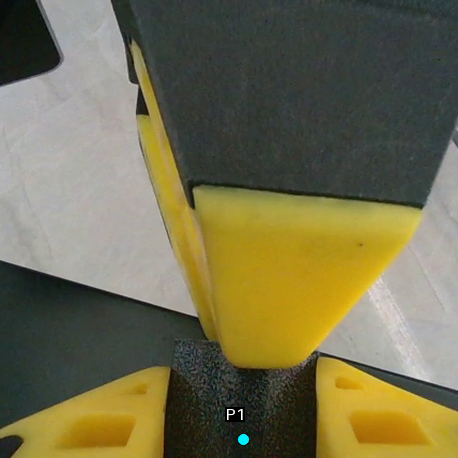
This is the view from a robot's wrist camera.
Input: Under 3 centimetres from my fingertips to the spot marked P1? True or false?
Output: True.
